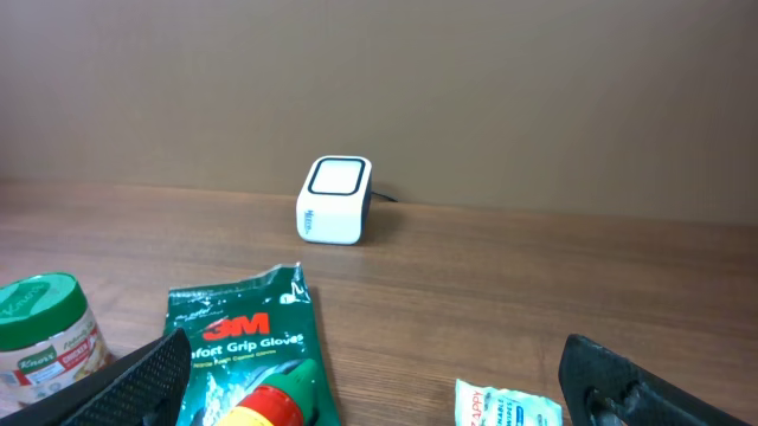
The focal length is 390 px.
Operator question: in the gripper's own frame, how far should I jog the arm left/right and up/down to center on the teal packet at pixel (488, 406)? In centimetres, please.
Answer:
Right by 7.4 cm; down by 15.0 cm
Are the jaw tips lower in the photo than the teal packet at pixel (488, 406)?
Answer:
No
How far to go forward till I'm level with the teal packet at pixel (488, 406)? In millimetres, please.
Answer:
104 mm
